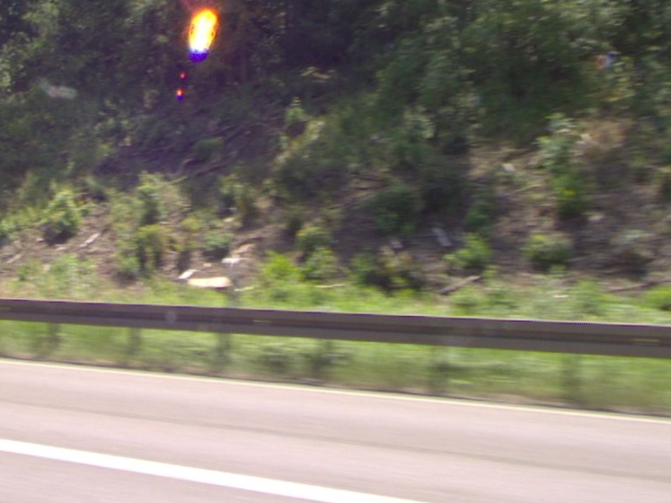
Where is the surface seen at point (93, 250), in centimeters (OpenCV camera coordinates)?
(-678, -2, 2420)

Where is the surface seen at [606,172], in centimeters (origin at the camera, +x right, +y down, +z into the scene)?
(667, -193, 2438)

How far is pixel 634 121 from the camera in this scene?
1069 inches

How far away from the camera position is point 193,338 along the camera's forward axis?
11719mm

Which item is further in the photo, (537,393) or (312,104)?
(312,104)

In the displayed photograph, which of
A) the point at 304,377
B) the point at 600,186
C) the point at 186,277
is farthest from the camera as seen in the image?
the point at 600,186

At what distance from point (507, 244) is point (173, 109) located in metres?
18.3

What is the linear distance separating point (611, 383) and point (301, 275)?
11900 mm

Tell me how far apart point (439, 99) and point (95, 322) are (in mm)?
21488

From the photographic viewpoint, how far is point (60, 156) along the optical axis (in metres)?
32.7

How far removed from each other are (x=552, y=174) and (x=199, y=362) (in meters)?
16.0

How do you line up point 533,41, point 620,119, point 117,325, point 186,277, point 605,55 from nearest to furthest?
1. point 117,325
2. point 186,277
3. point 620,119
4. point 533,41
5. point 605,55

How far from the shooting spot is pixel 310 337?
10.3 meters

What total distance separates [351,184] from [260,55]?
666 inches

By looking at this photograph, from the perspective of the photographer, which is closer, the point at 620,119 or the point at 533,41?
the point at 620,119

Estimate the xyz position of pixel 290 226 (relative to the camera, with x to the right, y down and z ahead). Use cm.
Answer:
(-122, -62, 2355)

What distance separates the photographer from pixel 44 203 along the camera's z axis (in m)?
27.9

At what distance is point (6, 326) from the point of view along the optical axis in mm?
12695

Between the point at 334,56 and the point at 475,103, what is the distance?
11.3 meters

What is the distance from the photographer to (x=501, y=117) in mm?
29710

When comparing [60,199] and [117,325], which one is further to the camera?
[60,199]

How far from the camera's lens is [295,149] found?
30.0 metres

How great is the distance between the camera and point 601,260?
20132 millimetres
